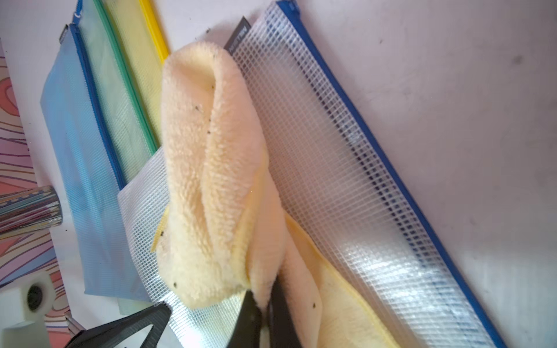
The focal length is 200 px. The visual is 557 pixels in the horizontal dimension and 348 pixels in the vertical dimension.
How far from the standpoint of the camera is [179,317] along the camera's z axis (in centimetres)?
20.2

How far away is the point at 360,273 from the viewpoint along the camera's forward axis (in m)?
0.12

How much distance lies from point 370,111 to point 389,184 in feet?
0.13

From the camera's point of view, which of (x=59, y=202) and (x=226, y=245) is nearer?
(x=226, y=245)

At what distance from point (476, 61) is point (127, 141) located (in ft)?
0.95

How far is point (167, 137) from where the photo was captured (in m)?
0.09

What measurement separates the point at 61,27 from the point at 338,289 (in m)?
0.45

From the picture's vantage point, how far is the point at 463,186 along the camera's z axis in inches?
3.63

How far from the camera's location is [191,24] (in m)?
0.15

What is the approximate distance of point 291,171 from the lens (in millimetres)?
132

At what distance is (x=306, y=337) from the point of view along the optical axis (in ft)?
0.26

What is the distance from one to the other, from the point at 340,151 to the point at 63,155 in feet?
1.47

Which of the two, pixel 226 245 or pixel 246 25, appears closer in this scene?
pixel 226 245

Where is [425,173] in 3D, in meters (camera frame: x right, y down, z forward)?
(0.078, 0.000, 0.098)

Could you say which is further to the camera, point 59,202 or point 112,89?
point 59,202

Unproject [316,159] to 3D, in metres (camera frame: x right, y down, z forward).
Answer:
(0.029, -0.008, 0.123)

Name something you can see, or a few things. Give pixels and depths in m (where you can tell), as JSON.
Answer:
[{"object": "document bag", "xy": [331, 150], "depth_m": 0.118}, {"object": "yellow cloth", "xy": [204, 180]}]

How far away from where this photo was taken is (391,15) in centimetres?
9.6
